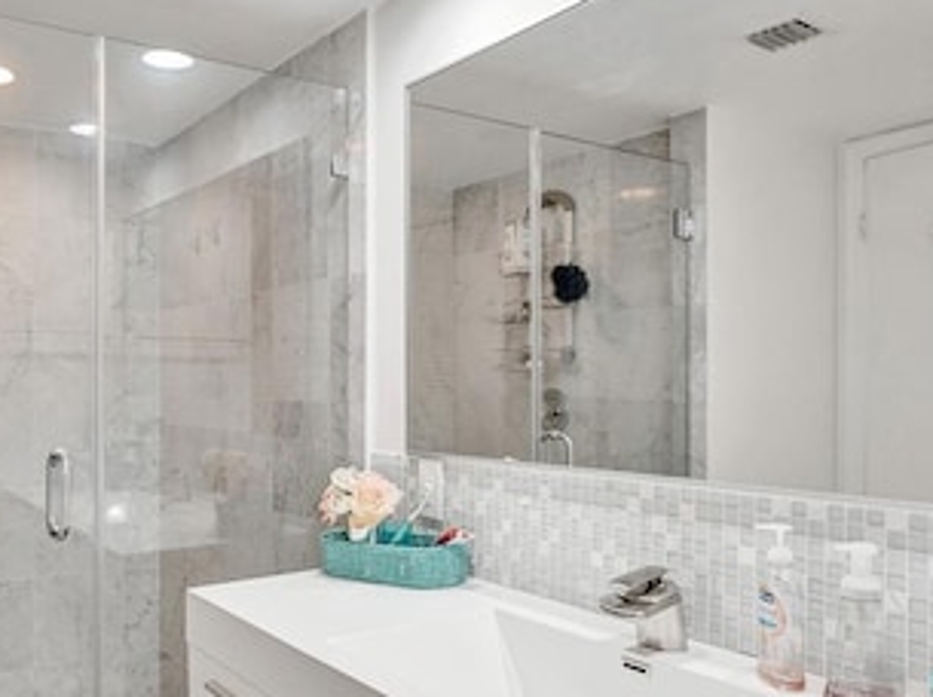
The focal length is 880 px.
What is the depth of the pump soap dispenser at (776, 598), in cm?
119.0
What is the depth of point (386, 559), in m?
1.801
